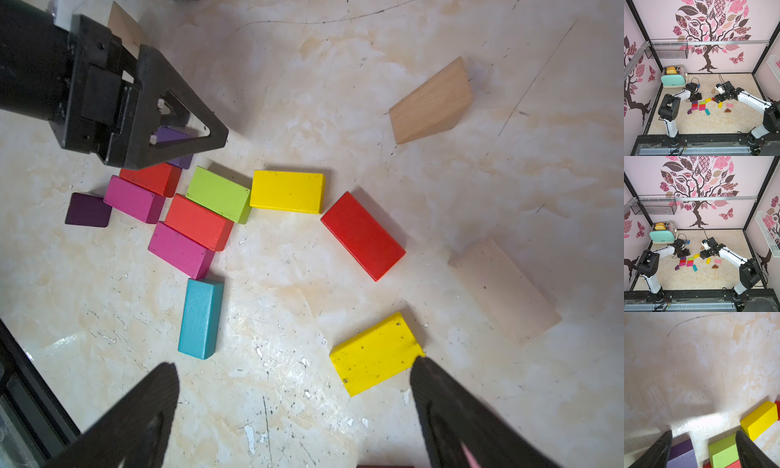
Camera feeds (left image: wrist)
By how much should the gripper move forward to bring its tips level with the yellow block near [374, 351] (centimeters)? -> It's 6.9 centimeters.
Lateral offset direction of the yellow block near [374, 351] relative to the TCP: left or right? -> Right, as far as I can tell.
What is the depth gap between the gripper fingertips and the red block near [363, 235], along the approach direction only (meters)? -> Around 0.112 meters forward.
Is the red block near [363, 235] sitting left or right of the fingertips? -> Right, that's it.
